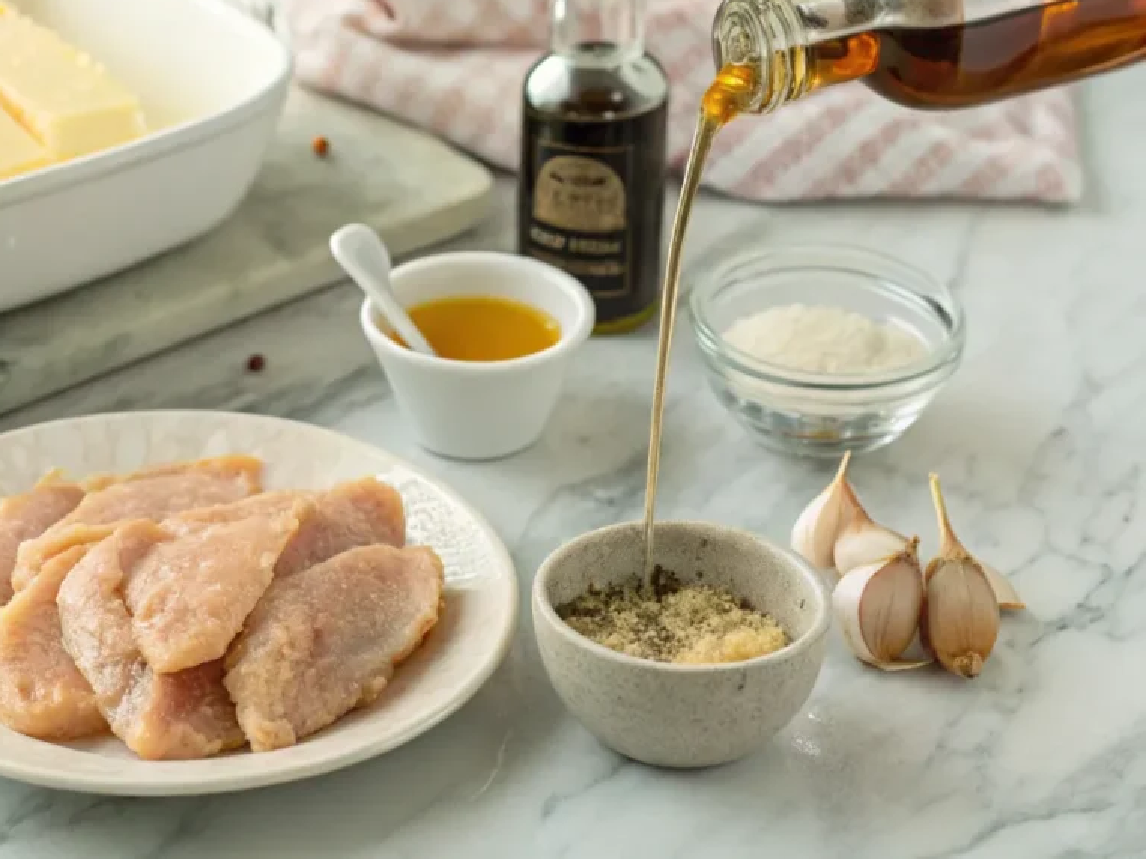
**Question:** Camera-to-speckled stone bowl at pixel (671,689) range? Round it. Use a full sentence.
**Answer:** Seen from the camera, the speckled stone bowl at pixel (671,689) lies at a depth of 83 centimeters.

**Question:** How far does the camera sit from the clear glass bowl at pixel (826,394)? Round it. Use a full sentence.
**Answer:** The clear glass bowl at pixel (826,394) is at a depth of 98 centimeters.

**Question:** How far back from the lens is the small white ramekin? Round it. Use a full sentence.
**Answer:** Measured from the camera, the small white ramekin is 99 centimeters away.

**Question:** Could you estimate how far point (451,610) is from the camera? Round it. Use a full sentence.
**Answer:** The camera sees point (451,610) at a depth of 91 centimeters.

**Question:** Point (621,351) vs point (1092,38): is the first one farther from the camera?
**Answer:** yes

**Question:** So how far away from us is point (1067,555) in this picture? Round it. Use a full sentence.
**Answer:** The distance between the camera and point (1067,555) comes out to 96 centimeters.

